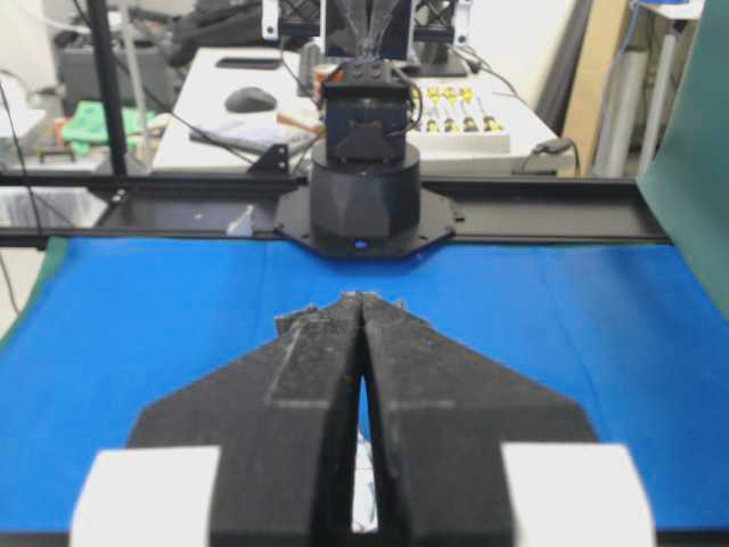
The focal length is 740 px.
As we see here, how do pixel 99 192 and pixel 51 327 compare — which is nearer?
pixel 51 327

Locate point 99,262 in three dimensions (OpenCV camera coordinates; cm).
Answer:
(-24.4, -2.0, 69.4)

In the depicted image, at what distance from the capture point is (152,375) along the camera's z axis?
0.556 meters

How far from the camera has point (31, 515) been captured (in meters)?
0.440

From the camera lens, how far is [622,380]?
555 millimetres

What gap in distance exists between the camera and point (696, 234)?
68.7 centimetres

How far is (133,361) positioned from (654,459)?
38.0cm

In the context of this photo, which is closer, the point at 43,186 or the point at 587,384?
the point at 587,384

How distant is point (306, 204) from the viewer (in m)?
0.768

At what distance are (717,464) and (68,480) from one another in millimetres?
418

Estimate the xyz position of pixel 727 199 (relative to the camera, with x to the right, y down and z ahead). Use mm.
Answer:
(324, -74, 653)

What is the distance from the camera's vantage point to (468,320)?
2.000 ft

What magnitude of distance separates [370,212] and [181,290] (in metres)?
0.188

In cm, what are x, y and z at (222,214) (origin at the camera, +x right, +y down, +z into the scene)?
(-14.7, -7.4, 79.3)

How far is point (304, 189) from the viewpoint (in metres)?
0.800

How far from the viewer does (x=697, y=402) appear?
21.26 inches

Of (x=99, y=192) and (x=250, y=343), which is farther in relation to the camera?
(x=99, y=192)

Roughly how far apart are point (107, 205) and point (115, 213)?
25mm

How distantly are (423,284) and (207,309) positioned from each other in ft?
0.615

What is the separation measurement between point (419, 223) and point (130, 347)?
0.300 metres

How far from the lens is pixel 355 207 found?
0.697m
